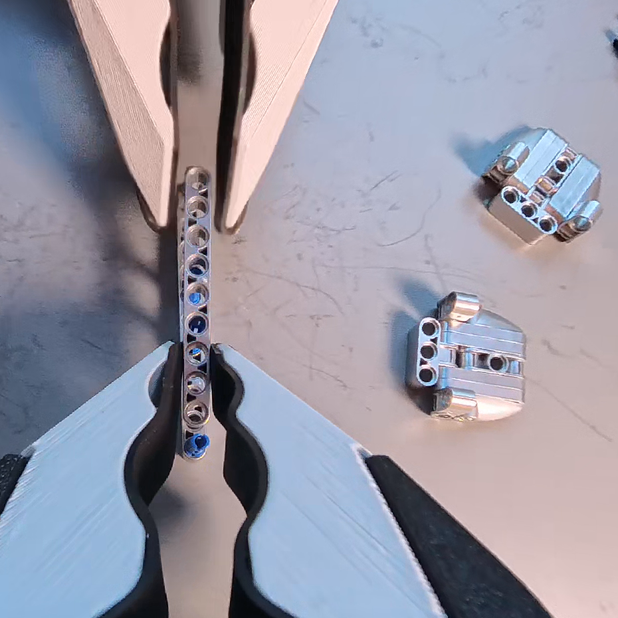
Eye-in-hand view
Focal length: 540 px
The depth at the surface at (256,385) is twelve centimetres.
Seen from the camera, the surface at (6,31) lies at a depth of nineteen centimetres.
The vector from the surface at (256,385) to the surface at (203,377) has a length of three centimetres.
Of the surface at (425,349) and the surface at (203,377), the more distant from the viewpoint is the surface at (425,349).
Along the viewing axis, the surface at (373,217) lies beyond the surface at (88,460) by twelve centimetres.
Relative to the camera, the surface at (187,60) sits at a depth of twenty-one centimetres.
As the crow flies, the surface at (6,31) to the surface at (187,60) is six centimetres.
